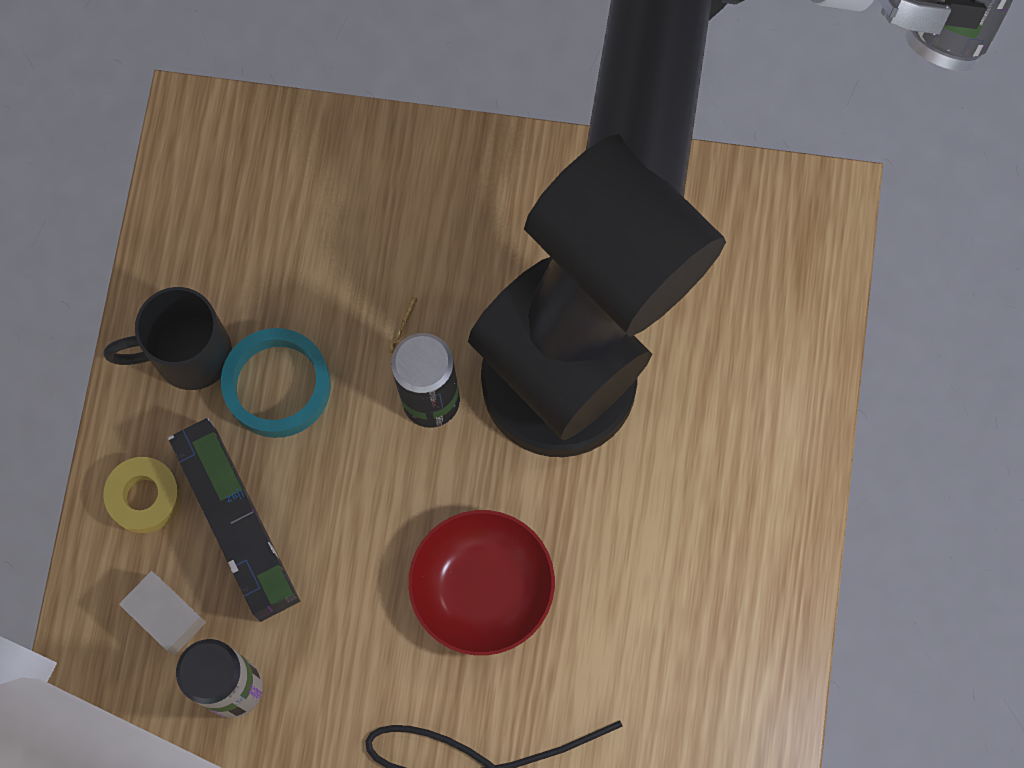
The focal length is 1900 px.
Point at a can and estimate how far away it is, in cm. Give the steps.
Pixel: (219, 678)
Opposite edges: (201, 705), (237, 652)
Span in pixels = √((237 - 201)² + (705 - 652)²) = 64 px
Real span ≈ 5.1 cm
Depth = focal length × real span / span in pixels = 1900 × 5.1 / 64 = 151.4 cm
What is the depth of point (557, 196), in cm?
145.7
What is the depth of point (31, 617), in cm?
265.7
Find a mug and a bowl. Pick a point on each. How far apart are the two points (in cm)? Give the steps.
Mug: at (177, 339), depth ≈ 176.1 cm
Bowl: at (481, 582), depth ≈ 169.7 cm
Difference in the image plane ≈ 35.8 cm
Depth difference = 176.1 - 169.7 = 6.4 cm
Distance = √(difference in the image plane² + depth difference²) = √(35.8² + 6.4²) = 36.4 cm
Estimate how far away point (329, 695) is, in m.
1.677
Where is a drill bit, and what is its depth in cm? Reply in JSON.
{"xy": [404, 323], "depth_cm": 176.1}
